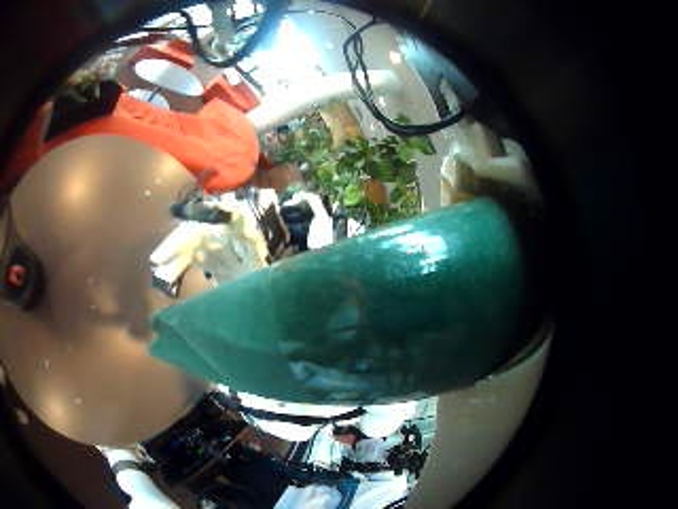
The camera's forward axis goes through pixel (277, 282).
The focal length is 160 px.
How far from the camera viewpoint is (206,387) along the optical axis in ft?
1.425

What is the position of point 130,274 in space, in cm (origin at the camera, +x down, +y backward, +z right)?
(-1.9, -31.0, -36.6)

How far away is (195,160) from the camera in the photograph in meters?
0.684

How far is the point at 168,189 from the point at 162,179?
0.154 feet

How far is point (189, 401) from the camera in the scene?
14.55 inches

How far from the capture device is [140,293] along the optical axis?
0.329 meters

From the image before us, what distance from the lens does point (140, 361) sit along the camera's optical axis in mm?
291

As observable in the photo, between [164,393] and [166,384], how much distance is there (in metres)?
0.026

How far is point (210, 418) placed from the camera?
461mm

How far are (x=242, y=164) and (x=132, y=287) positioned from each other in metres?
1.685

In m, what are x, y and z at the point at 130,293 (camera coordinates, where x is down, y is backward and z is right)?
(0.028, -0.305, -0.360)

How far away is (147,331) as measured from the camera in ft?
1.071

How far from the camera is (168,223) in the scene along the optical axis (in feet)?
1.371

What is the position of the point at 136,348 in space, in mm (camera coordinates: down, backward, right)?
(164, -291, -342)

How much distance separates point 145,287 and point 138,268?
0.175 ft

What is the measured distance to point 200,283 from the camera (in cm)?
49.8
